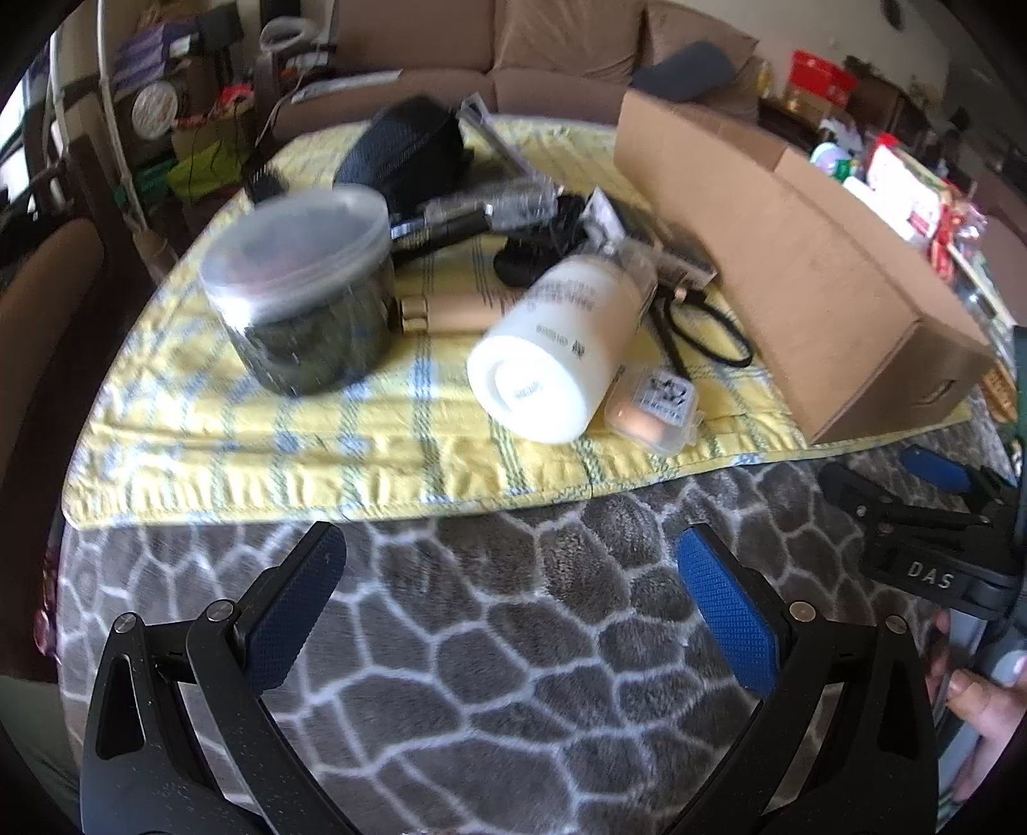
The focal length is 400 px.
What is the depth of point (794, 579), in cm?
12.1
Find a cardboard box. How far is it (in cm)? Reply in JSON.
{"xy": [839, 325], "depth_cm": 12.9}
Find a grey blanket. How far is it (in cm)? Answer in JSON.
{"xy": [526, 670], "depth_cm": 10.2}
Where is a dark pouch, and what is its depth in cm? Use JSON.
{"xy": [411, 155], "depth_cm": 18.9}
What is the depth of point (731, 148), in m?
0.175
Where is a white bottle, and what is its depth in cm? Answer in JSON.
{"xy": [540, 372], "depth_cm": 12.2}
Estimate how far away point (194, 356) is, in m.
0.159
